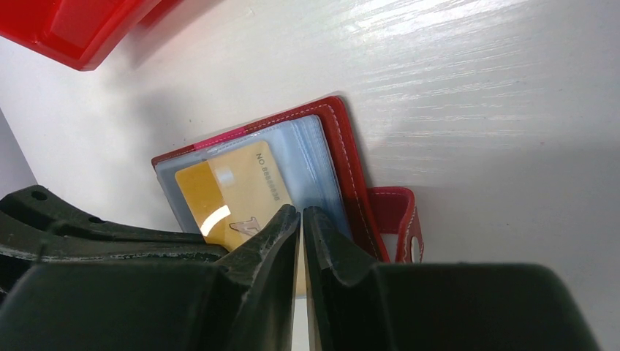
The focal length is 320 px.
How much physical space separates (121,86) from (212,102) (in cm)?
10.2

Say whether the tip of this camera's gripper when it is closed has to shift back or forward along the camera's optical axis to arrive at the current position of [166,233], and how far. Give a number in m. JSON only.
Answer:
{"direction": "forward", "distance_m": 0.027}

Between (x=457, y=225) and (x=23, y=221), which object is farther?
(x=23, y=221)

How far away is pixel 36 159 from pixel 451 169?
56.1cm

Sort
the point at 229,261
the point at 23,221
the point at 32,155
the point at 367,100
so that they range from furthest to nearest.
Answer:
1. the point at 32,155
2. the point at 23,221
3. the point at 367,100
4. the point at 229,261

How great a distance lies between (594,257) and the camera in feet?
0.318

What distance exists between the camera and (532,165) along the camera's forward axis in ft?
0.320

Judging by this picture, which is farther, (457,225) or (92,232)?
(92,232)

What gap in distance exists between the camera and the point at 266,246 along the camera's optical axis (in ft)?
0.299

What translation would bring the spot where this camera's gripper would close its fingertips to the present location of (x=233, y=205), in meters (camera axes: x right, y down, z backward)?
(-0.037, -0.002, -0.019)

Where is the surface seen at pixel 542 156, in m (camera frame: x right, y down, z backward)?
(0.072, -0.005, -0.095)

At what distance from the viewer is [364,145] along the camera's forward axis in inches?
5.12

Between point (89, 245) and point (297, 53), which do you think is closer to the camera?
point (297, 53)

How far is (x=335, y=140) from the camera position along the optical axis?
131 millimetres

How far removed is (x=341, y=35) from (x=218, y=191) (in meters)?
0.100

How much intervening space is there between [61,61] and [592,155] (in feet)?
0.812

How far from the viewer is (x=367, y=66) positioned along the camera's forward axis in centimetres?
11.7

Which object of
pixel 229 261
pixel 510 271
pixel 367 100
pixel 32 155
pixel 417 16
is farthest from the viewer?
pixel 32 155

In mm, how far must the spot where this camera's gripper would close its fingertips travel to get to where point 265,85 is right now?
63

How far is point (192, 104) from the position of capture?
0.188 m

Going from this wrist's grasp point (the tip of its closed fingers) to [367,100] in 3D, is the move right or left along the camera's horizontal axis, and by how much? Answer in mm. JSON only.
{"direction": "right", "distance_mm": 26}

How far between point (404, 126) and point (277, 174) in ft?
0.206

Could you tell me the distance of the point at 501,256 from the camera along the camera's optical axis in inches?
4.45

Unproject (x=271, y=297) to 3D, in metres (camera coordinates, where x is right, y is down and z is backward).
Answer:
(-0.008, 0.028, -0.070)

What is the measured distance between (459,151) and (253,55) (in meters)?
0.099

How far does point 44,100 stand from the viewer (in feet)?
1.109

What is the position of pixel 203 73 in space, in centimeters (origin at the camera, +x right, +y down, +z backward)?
(-5.7, -5.5, -17.2)
